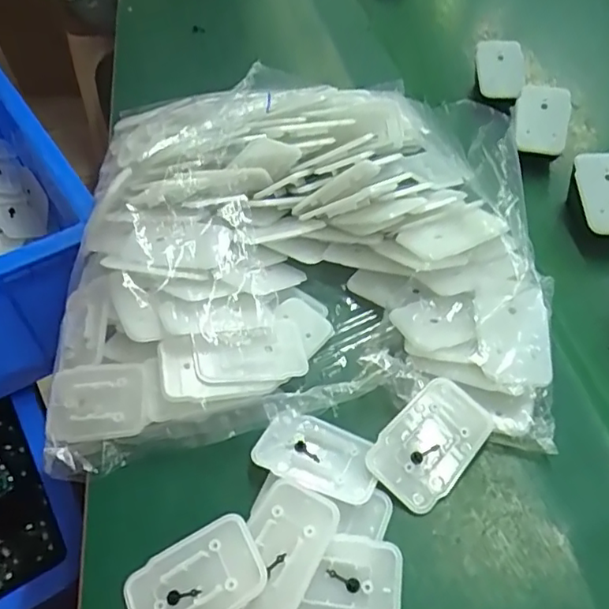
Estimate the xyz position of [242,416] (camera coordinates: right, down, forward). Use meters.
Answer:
(-0.036, 0.065, 0.332)

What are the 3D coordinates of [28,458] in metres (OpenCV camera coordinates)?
(-0.244, 0.136, 0.503)

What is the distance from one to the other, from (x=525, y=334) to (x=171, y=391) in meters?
0.207

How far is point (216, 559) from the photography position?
0.931 feet

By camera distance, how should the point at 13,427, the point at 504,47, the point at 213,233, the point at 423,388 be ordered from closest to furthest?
the point at 423,388 < the point at 213,233 < the point at 504,47 < the point at 13,427

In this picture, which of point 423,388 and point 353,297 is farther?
point 353,297

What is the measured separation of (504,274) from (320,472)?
0.163 m

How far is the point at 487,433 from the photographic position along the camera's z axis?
0.315 metres

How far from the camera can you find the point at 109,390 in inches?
13.25

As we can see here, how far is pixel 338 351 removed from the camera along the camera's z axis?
0.366 m

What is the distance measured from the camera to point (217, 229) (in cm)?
37.1

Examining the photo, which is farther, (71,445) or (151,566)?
(71,445)

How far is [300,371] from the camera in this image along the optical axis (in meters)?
0.352

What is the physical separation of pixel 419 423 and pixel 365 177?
0.181m

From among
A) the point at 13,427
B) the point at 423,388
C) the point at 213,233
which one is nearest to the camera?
the point at 423,388

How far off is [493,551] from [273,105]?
0.311 metres

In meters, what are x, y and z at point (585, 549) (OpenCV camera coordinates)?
(0.139, 0.121, 0.282)

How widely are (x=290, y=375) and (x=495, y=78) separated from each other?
341 mm

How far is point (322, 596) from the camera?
0.273 m

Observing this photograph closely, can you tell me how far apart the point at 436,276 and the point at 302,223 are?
0.336ft

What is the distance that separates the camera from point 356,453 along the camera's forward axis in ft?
1.050

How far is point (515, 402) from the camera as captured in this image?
319 millimetres

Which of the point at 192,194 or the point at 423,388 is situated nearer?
the point at 423,388
